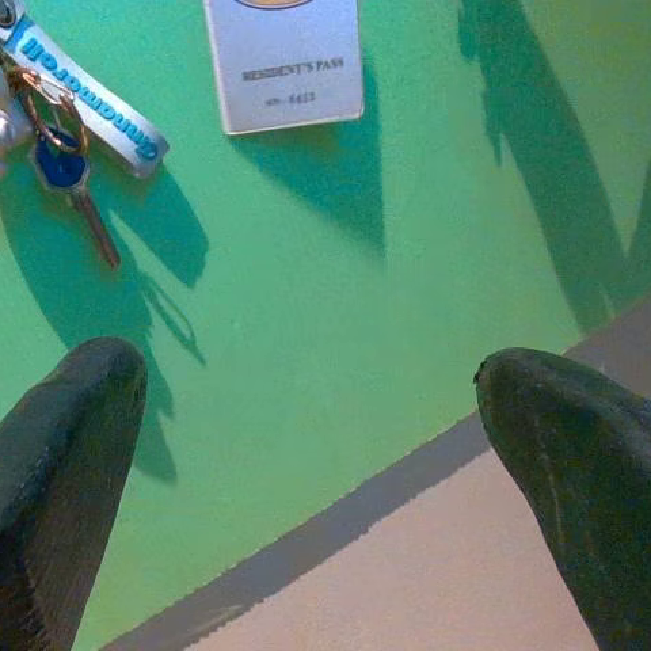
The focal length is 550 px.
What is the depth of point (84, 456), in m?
0.071
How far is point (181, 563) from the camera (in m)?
0.269
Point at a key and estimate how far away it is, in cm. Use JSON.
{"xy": [64, 172], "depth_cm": 16.8}
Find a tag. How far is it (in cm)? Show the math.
Pixel: (288, 54)
Opposite edges: (215, 67), (359, 57)
Size in pixels = √((359 - 215)² + (67 - 57)²) = 144 px
Physical size ≈ 4.9 cm
Distance from the camera = focal length · physical size / size in pixels = 550 · 4.9 / 144 = 18.7 cm
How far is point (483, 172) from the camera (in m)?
0.261
